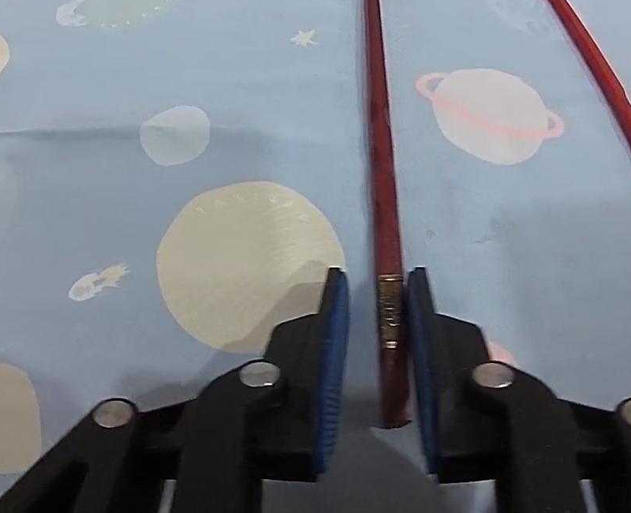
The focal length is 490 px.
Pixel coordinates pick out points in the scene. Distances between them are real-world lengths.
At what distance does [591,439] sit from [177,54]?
17.2 centimetres

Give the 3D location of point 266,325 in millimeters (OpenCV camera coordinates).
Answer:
(-13, 19, 129)

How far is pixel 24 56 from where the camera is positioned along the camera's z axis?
0.549ft

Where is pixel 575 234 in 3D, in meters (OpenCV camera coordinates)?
(0.079, -0.004, 0.134)

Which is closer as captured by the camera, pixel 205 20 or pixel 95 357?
pixel 95 357

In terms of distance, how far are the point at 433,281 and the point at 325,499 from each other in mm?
66

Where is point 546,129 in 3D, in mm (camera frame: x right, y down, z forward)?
(79, -41, 148)

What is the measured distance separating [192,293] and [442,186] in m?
0.079

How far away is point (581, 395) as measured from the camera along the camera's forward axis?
0.117 meters

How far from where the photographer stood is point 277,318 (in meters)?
0.129

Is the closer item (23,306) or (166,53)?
(23,306)

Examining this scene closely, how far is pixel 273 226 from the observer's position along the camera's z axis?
13.9 centimetres

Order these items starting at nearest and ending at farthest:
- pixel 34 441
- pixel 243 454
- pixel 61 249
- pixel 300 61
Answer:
1. pixel 243 454
2. pixel 34 441
3. pixel 61 249
4. pixel 300 61

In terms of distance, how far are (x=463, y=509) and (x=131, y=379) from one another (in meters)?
0.092

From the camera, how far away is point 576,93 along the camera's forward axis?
15.3 cm

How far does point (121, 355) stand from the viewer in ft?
0.413

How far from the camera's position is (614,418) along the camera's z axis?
67mm

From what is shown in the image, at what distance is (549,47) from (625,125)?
0.044 m

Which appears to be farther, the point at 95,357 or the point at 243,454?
the point at 95,357

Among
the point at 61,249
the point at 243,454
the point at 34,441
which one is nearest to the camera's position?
the point at 243,454

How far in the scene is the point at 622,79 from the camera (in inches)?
6.10

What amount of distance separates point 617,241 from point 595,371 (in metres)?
0.043

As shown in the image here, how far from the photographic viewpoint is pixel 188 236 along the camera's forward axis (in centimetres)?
13.9
